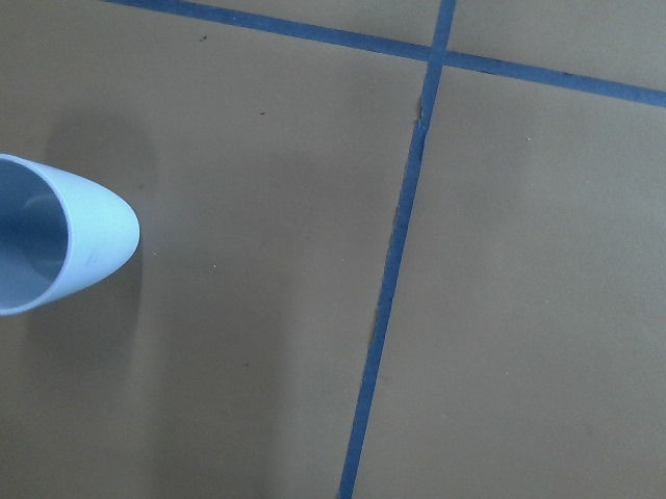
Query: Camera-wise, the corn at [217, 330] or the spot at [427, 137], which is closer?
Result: no corn in view
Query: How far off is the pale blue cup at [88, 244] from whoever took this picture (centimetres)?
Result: 25.2
